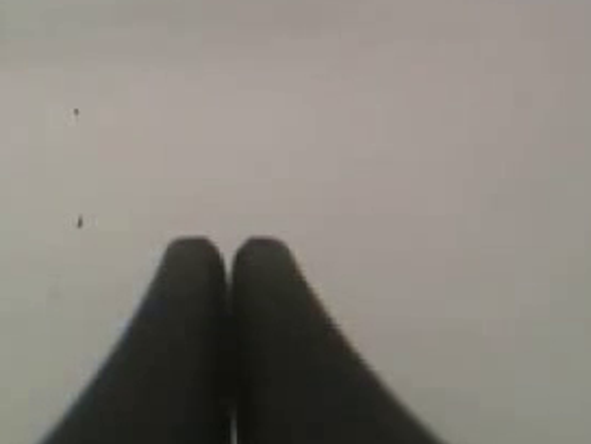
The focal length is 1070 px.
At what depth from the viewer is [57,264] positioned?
34.5cm

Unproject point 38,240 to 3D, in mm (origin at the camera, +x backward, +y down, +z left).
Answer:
(-352, 6, 85)

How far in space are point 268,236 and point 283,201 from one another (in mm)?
18

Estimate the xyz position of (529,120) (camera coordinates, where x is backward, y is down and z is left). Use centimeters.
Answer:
(-40.3, -3.8, -8.6)

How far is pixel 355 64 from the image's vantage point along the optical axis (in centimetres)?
42.6

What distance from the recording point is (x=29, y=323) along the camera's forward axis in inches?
12.90

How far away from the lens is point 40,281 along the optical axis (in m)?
0.34

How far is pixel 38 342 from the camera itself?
12.70 inches

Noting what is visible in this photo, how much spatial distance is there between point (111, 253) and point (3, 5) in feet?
0.53

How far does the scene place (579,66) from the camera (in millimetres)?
428

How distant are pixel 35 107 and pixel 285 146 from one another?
0.322 ft

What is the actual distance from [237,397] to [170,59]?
340 mm

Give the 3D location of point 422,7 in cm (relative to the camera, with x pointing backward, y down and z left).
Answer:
(-45.7, -9.1, -5.5)

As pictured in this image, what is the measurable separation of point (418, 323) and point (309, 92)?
0.12 meters

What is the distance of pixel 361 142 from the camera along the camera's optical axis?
1.287ft

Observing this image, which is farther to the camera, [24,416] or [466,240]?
[466,240]

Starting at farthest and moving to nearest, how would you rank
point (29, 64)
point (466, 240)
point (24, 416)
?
point (29, 64) > point (466, 240) > point (24, 416)

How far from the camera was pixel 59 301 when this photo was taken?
33.4 centimetres

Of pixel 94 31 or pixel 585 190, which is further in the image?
pixel 94 31

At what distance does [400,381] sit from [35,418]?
102mm

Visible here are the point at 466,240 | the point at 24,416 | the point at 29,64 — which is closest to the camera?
the point at 24,416

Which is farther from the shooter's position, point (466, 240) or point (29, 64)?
point (29, 64)

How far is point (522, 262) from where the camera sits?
35.1 cm
